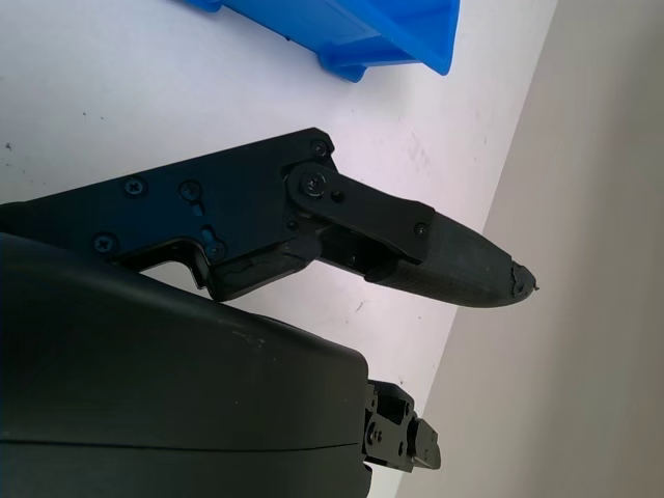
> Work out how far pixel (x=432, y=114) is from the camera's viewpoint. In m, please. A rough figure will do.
Approximately 0.38 meters.
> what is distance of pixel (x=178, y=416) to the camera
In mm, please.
59 millimeters from the camera.
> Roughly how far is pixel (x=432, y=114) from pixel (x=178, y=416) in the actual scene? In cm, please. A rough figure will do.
I get 37 centimeters.
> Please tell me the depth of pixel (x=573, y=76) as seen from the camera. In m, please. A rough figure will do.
Its depth is about 0.57 meters.
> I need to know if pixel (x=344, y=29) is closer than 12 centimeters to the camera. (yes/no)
No.
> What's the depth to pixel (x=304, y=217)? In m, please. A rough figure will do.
Pixel (x=304, y=217) sits about 0.08 meters away.
